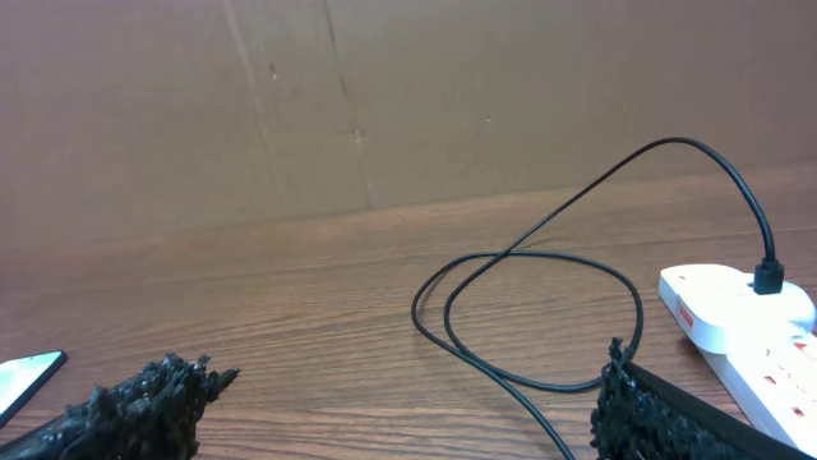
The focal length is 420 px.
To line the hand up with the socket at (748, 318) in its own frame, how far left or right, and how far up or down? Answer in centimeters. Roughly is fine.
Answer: Right: 21 cm; down: 9 cm
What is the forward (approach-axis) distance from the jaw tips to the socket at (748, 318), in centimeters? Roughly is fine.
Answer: 14 cm
